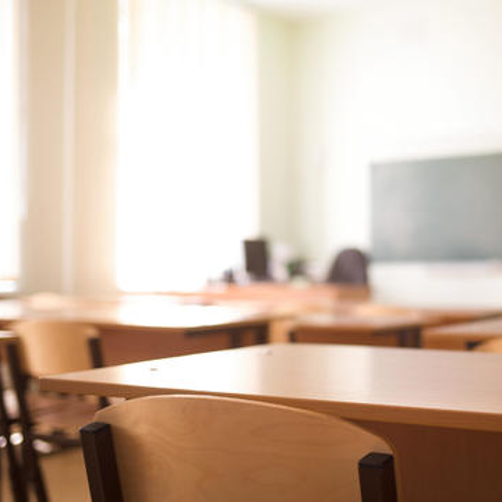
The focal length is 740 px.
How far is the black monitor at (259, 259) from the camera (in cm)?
613.3
